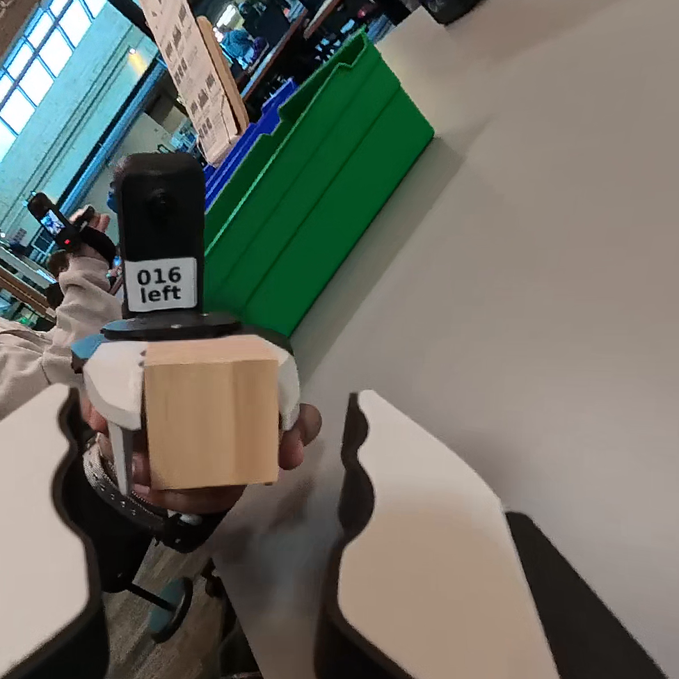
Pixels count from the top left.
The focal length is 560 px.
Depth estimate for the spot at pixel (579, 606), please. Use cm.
Around 8.0 cm.
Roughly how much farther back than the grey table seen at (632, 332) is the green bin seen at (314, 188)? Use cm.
The green bin seen at (314, 188) is 25.4 cm farther back.
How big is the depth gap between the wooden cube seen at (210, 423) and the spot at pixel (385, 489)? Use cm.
The wooden cube seen at (210, 423) is 5.9 cm farther back.
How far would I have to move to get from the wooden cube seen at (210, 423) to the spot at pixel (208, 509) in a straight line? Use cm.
Best guess: 12.6 cm.
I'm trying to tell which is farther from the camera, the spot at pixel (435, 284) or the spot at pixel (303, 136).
The spot at pixel (303, 136) is more distant.
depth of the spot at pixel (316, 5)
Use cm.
It's roughly 416.1 cm from the lens.
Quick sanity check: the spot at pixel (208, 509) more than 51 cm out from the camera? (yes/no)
No
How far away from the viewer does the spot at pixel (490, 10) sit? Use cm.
Maybe 64.2 cm.
